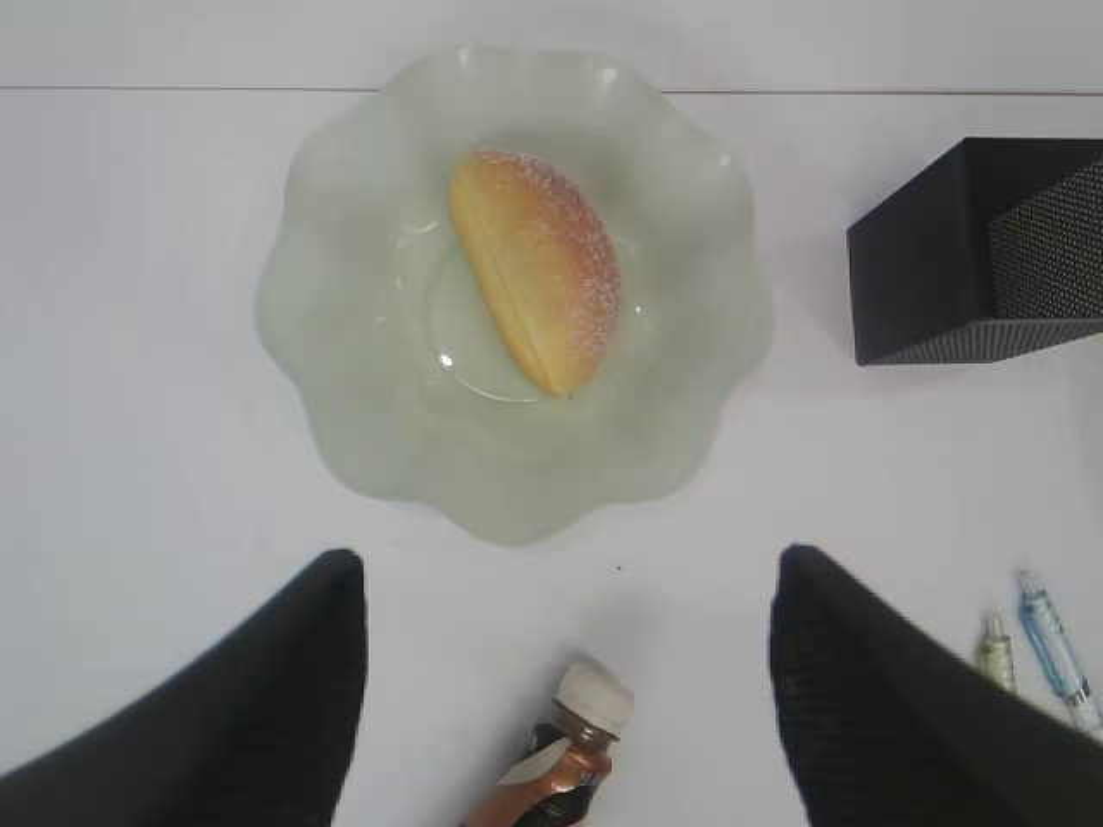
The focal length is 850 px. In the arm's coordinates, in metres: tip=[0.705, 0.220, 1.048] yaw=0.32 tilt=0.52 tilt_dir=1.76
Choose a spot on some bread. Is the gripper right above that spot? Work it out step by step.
Bread: pixel (535, 267)
Spot straight below the gripper: (515, 545)
Error right in the picture ~ 0.006 m
Error up in the picture ~ 0.115 m
Picture right, in the arm's axes = (cos(yaw), sin(yaw)) = (cos(0.32), sin(0.32)) = (0.949, 0.315)
Picture up, in the arm's axes = (-sin(yaw), cos(yaw)) = (-0.315, 0.949)
Move = error right * picture right + error up * picture up = 0.006 * (0.949, 0.315) + 0.115 * (-0.315, 0.949) = (-0.031, 0.111) m
New position = tip + move = (0.705, 0.220) + (-0.031, 0.111) = (0.674, 0.331) m
Distance to move = sqrt((-0.031)**2 + 0.111**2) = 0.115 m
Lined up (within 0.02 m)? 0.115 >= 0.02, so no
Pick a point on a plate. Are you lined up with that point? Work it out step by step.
Plate: pixel (345, 414)
Spot straight below the gripper: (515, 545)
Error right in the picture ~ -0.074 m
Error up in the picture ~ 0.054 m
Picture right, in the arm's axes = (cos(yaw), sin(yaw)) = (cos(0.32), sin(0.32)) = (0.949, 0.315)
Picture up, in the arm's axes = (-sin(yaw), cos(yaw)) = (-0.315, 0.949)
Move = error right * picture right + error up * picture up = -0.074 * (0.949, 0.315) + 0.054 * (-0.315, 0.949) = (-0.087, 0.028) m
New position = tip + move = (0.705, 0.220) + (-0.087, 0.028) = (0.618, 0.248) m
Distance to move = sqrt((-0.087)**2 + 0.028**2) = 0.091 m
Lined up (within 0.02 m)? 0.091 >= 0.02, so no
